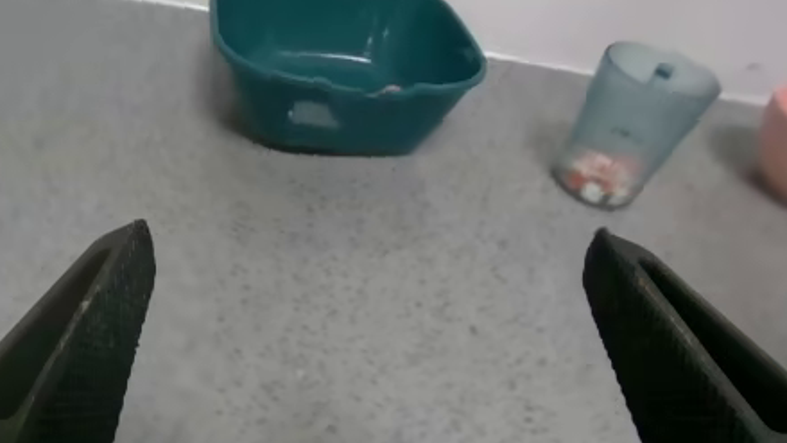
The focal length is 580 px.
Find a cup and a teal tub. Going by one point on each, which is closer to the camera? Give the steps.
Cup: pixel (653, 90), depth ≈ 42.3 cm
Teal tub: pixel (350, 49), depth ≈ 56.4 cm
Compare the depths: 42.3 < 56.4
Answer: cup
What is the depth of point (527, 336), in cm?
36.4
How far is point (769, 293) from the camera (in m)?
0.43
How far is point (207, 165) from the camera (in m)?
0.43
